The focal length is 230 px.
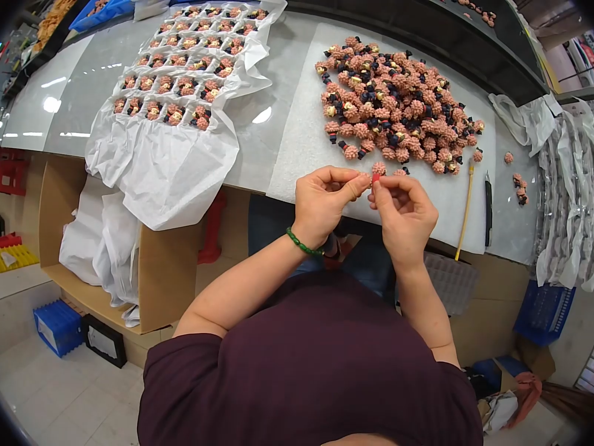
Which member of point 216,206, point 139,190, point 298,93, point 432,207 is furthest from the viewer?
point 216,206

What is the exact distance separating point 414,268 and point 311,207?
0.458ft

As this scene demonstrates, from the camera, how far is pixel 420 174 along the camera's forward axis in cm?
31.0

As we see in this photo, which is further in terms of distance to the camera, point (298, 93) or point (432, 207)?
point (298, 93)

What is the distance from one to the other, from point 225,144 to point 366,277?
0.399 meters

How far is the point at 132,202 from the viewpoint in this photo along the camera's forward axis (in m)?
0.244

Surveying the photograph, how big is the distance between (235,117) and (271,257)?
20.4 cm

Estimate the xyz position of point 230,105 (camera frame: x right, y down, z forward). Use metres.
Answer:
(-0.094, -0.165, 0.280)

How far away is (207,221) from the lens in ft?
2.778

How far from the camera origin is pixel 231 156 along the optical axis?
0.288 metres

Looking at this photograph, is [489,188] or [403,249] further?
[489,188]

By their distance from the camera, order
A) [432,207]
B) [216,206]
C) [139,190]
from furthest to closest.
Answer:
[216,206] > [139,190] > [432,207]

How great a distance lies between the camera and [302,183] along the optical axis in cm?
26.5

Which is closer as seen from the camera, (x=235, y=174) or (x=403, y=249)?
(x=403, y=249)

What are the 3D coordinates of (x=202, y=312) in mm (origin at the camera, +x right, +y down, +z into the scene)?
(-126, 119, 269)

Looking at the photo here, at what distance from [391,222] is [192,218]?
23.6 cm

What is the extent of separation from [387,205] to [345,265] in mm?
326

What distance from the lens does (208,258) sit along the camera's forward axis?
93.5 centimetres

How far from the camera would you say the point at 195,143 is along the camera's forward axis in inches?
10.42

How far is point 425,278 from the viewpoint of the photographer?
0.247 m

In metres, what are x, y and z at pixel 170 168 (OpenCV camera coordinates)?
(-0.166, -0.071, 0.260)

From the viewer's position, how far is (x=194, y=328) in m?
0.250

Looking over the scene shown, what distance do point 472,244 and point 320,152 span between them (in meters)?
0.306
